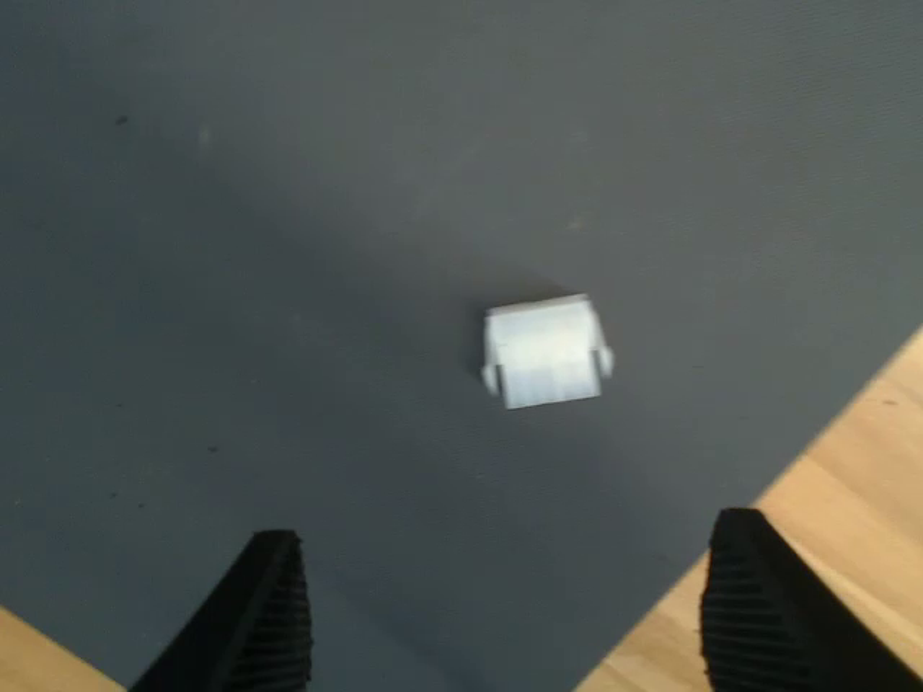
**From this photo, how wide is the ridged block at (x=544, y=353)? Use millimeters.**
30 millimeters

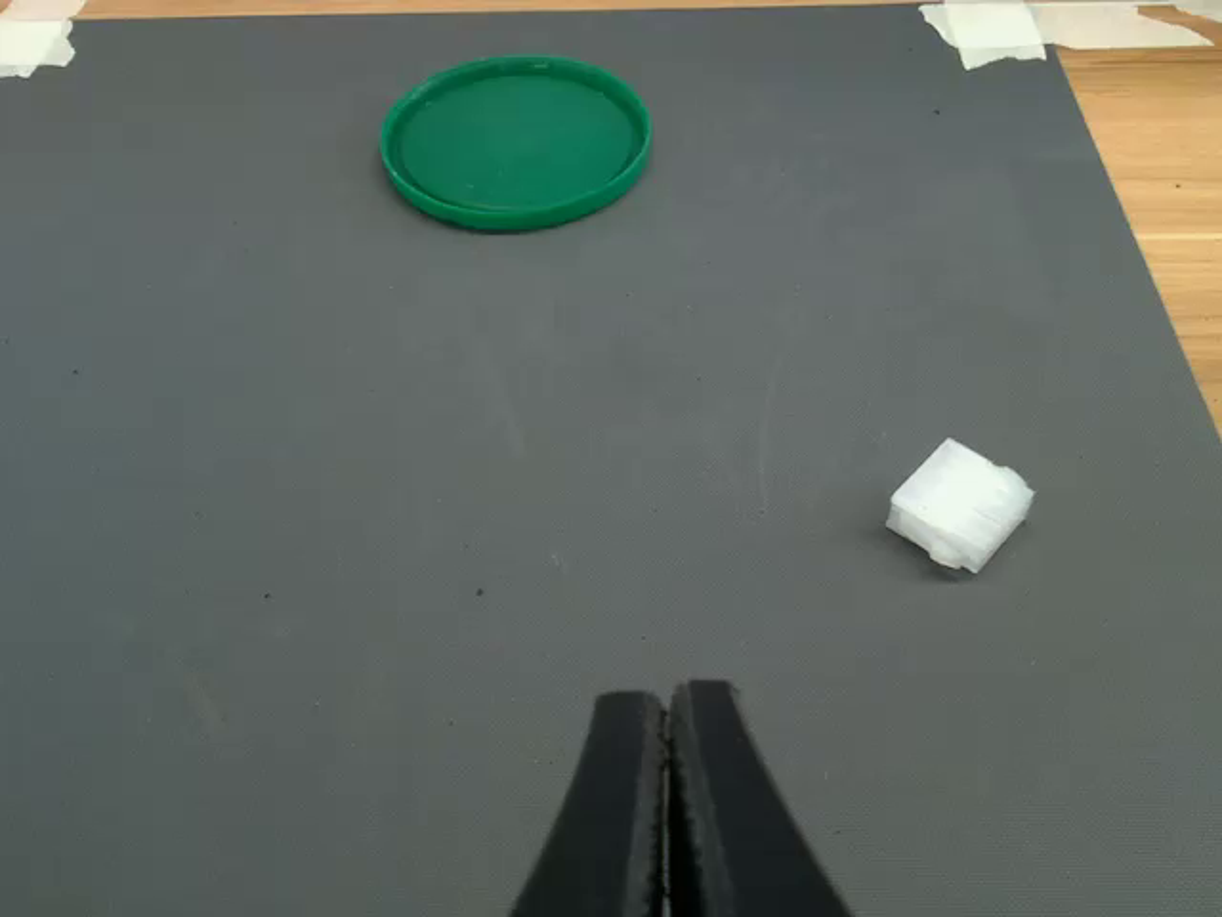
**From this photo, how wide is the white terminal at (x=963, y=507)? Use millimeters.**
27 millimeters

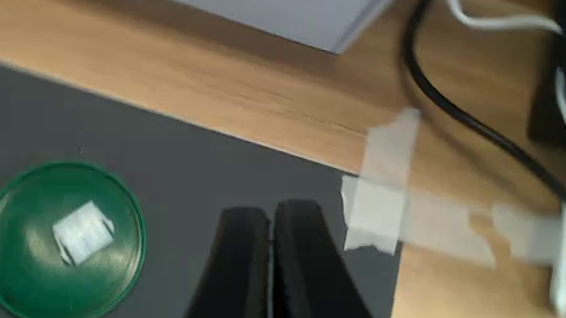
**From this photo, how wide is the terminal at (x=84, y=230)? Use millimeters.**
29 millimeters

